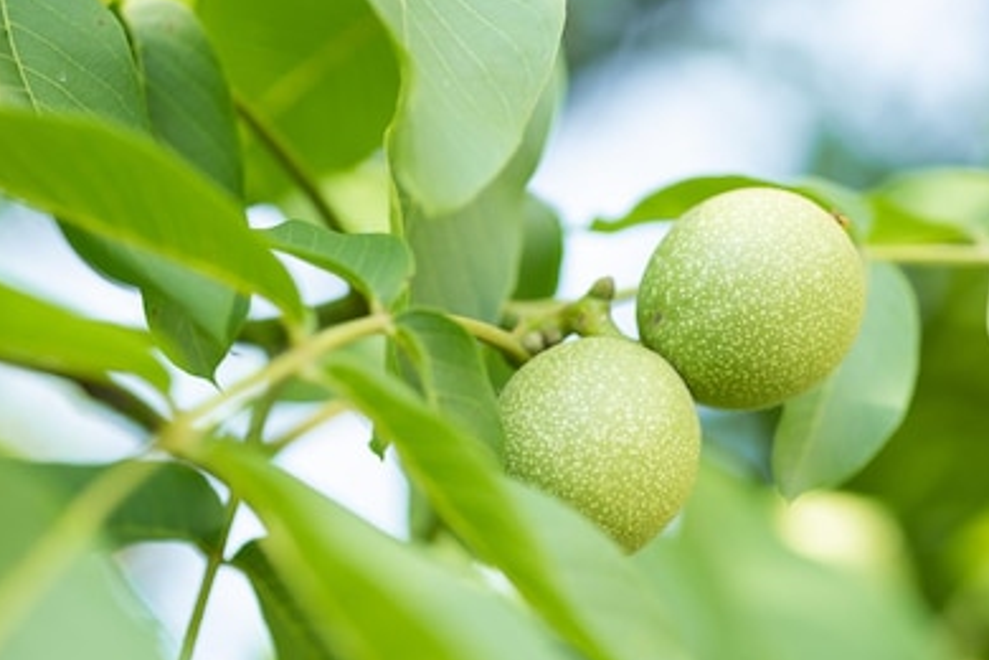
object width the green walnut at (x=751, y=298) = 4.2 cm
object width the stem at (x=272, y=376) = 0.4 cm
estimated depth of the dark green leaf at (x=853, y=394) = 66.4 cm
